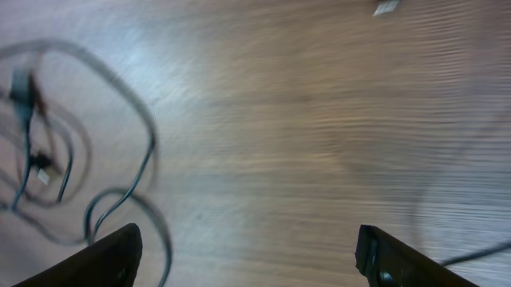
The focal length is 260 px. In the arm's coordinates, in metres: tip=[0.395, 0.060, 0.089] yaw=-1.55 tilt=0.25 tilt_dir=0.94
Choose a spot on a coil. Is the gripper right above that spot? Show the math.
Coil: pixel (69, 163)
Where the gripper would land: (281, 153)
Offset right in the picture ≈ -0.197 m
Offset up in the picture ≈ -0.026 m
Picture right, in the arm's axes = (cos(yaw), sin(yaw)) = (cos(-1.55), sin(-1.55)) = (0.021, -1.000)
Picture up, in the arm's axes = (-sin(yaw), cos(yaw)) = (1.000, 0.021)
Move = offset right × picture right + offset up × picture up = -0.197 × (0.021, -1.000) + (-0.026) × (1.000, 0.021) = (-0.030, 0.196) m
New position = tip + move = (0.395, 0.060) + (-0.030, 0.196) = (0.365, 0.256) m
Length of the move = √((-0.030)² + 0.196²) = 0.198 m
Lined up (within 0.02 m)? 0.198 ≥ 0.02, so no
